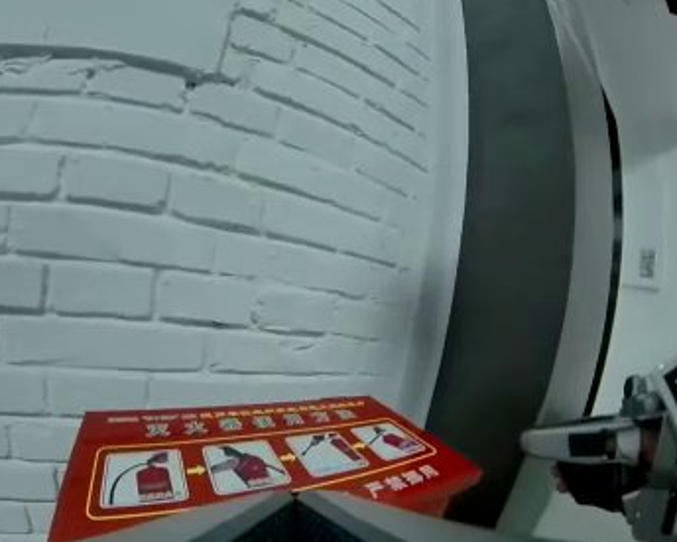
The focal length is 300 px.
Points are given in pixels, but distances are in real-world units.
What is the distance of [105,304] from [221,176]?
195 mm

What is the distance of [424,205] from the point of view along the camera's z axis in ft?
1.729

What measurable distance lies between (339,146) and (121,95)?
11.15 inches

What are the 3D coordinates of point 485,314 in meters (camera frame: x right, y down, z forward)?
(0.242, 0.064, 0.477)

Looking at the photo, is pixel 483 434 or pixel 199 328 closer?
pixel 199 328

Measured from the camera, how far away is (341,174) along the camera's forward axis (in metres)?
0.427

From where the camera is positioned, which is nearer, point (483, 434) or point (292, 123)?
point (292, 123)

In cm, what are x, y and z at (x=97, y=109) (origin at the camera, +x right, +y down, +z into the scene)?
(-24.3, -18.9, 24.5)

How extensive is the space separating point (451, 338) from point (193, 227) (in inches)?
17.57

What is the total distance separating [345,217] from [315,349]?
0.628 ft

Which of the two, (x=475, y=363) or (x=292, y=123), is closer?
(x=292, y=123)

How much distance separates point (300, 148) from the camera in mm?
389

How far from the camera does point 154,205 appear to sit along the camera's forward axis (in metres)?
0.284

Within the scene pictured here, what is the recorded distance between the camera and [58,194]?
8.81 inches

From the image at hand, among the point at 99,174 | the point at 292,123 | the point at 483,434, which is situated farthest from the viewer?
the point at 483,434

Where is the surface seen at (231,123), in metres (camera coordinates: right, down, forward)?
(-0.120, -0.182, 0.335)

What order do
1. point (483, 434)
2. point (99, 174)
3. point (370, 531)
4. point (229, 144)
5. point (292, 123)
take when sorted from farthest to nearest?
point (483, 434), point (292, 123), point (229, 144), point (99, 174), point (370, 531)

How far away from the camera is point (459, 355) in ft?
1.619

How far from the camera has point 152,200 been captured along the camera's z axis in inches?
11.13

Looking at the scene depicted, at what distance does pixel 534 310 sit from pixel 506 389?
12.5 cm

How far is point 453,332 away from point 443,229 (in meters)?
0.178

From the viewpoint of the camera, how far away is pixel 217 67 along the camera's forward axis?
0.321 metres

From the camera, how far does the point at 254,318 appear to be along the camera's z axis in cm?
35.2
